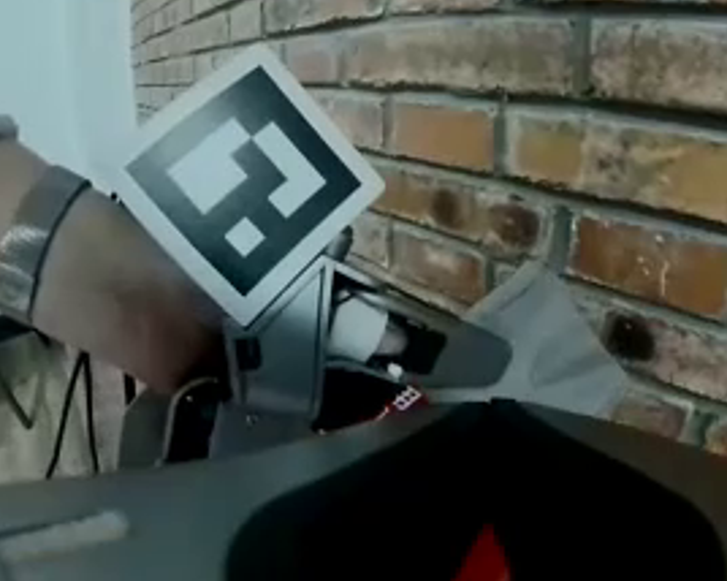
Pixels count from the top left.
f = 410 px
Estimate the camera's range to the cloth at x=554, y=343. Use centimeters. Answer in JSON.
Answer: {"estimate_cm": 21.1}
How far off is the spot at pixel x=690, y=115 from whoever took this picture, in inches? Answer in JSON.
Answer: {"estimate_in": 6.1}
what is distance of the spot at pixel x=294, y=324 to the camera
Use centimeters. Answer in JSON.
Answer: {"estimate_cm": 13.8}
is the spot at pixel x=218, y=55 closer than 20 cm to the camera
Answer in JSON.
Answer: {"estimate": false}
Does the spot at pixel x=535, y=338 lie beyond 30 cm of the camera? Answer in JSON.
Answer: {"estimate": false}
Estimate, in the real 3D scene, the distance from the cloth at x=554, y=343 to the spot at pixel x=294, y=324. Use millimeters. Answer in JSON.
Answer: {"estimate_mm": 147}
